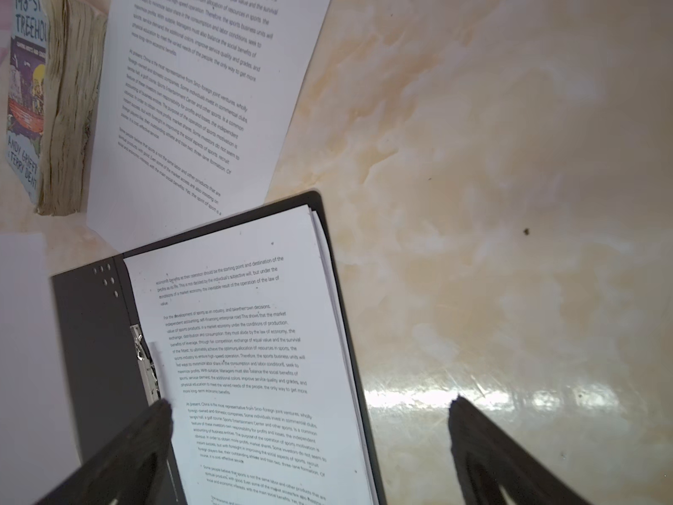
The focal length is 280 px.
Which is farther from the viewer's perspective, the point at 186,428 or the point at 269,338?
the point at 186,428

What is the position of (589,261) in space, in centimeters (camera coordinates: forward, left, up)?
(14.6, -11.7, -0.4)

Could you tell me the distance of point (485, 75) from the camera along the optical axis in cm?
14.8

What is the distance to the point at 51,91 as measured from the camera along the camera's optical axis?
226 millimetres

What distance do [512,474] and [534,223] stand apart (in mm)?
116

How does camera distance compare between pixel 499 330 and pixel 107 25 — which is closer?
pixel 499 330

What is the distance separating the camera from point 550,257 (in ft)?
0.49

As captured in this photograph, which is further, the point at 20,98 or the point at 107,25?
the point at 20,98

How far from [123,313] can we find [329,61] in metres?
0.32

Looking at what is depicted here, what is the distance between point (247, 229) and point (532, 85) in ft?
0.59

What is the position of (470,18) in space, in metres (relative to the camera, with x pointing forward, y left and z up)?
(0.146, -0.065, 0.107)

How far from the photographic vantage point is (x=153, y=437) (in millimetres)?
78

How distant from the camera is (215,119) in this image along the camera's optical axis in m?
0.21

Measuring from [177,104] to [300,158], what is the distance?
124 millimetres

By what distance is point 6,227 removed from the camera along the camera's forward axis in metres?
0.38

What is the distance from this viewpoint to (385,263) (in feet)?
0.59

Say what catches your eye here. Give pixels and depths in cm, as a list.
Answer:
- metal clip (145, 368): 26.6 cm

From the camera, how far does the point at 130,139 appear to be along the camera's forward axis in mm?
247
